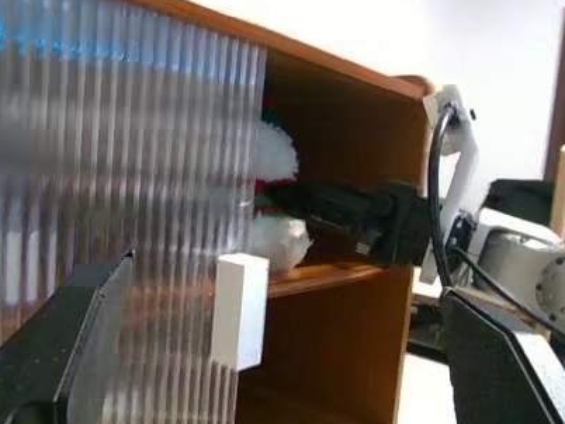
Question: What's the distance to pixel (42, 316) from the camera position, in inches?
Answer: Around 3.1 in.

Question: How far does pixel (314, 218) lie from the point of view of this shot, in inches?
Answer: 16.2 in.

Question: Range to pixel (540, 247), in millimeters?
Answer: It's 365 mm away.

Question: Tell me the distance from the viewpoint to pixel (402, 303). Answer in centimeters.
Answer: 45.5 cm or so.

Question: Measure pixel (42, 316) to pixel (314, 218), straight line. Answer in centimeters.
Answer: 33.8 cm

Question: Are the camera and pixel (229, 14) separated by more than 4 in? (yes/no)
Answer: yes

